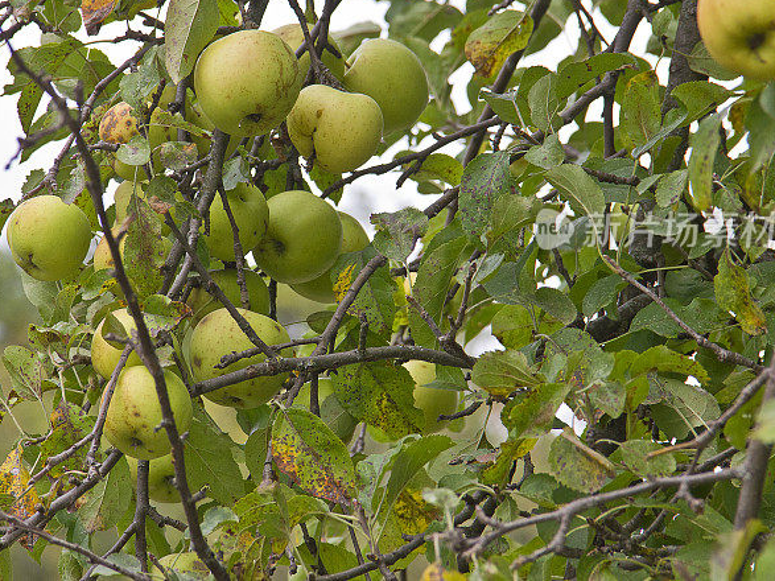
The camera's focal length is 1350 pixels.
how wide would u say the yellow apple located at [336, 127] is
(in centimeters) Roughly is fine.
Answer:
About 7 cm, judging by the image.
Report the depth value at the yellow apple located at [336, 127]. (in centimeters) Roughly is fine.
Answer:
Approximately 94 cm.
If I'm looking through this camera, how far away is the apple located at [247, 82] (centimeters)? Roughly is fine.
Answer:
Approximately 84 cm.
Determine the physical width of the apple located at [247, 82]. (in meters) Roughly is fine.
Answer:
About 0.07 m, judging by the image.
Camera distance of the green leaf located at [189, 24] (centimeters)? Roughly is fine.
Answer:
It's about 84 cm away.
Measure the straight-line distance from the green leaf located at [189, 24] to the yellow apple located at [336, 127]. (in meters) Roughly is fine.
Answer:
0.14 m or so.
